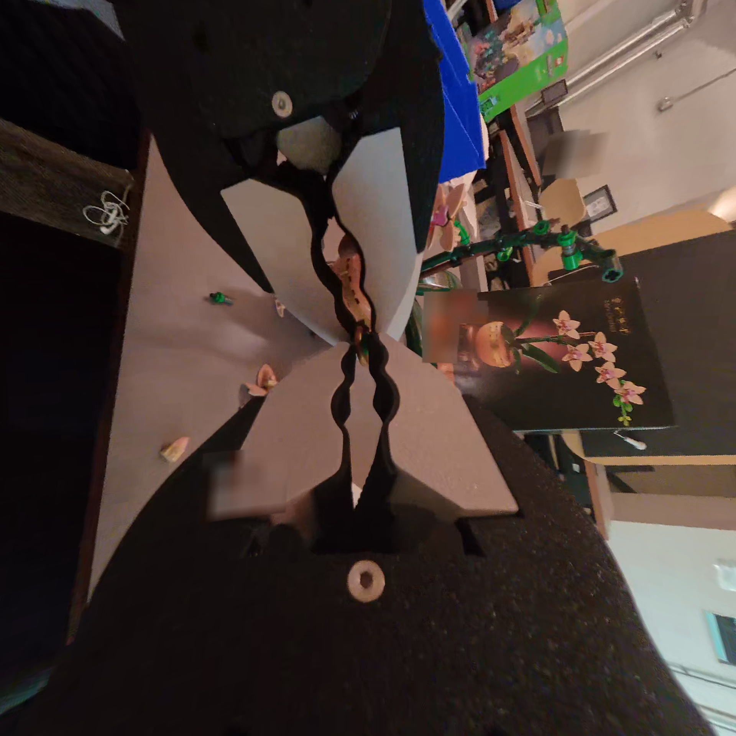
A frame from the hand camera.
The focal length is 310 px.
### how far away is the black set box located at (577,358) from the camera in this shot
No need to be exact.
0.4 m.

### Who's closer to the camera, point (463,33) or point (626,553)?
Point (463,33).

### Tell me the distance between the camera and point (636,592). No need to be exact.
3.5 m.

### how far away is point (300,504) from the black set box located at (577,358)
No need to be exact.
0.4 m.

